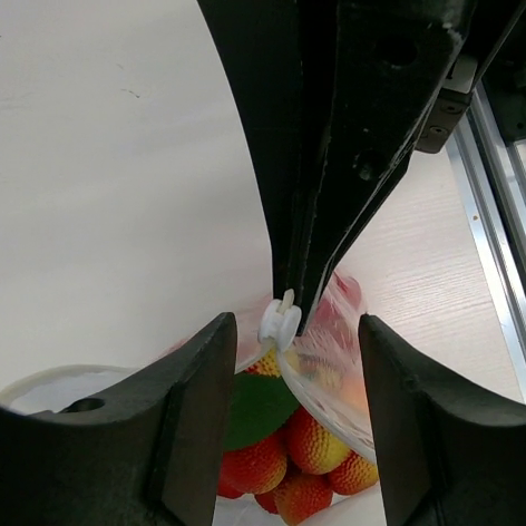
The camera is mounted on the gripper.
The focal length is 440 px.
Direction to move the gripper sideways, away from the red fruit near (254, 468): right.
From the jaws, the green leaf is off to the left as seen in the photo.
